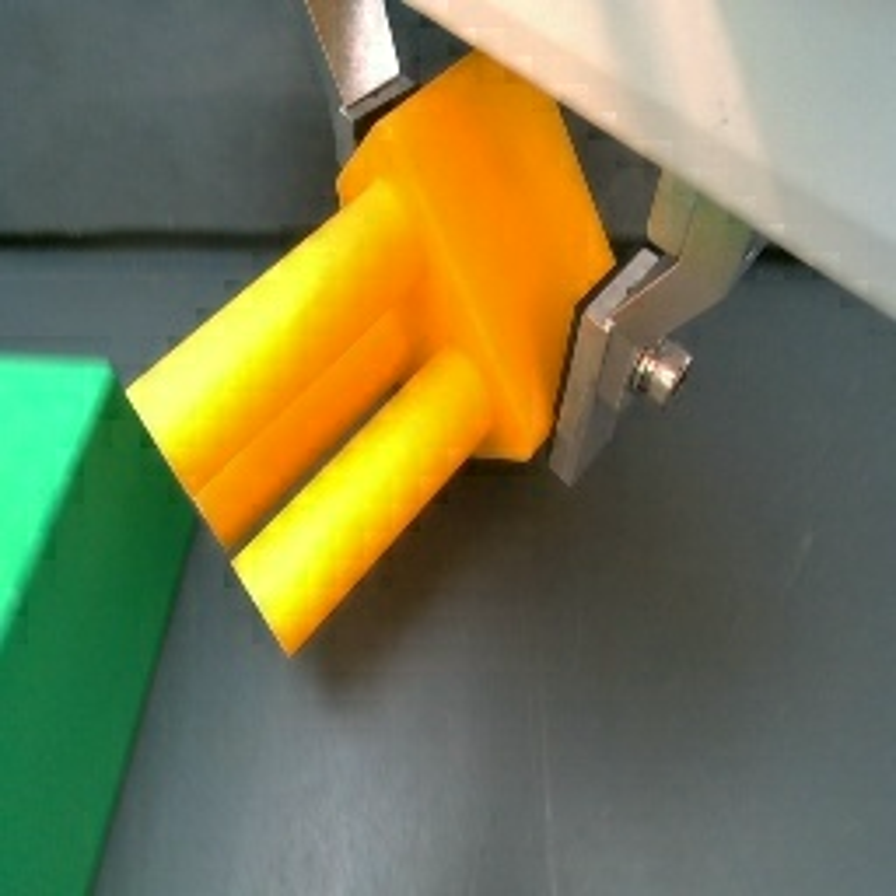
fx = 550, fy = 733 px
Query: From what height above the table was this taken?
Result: About 14.0 centimetres.
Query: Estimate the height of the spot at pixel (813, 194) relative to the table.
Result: About 10.3 centimetres.
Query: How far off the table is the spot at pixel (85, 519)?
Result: About 4.0 centimetres.
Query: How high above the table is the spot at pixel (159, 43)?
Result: About 4.6 centimetres.
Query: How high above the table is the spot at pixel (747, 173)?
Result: About 10.2 centimetres.
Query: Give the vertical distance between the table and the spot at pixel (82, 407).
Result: About 4.9 centimetres.
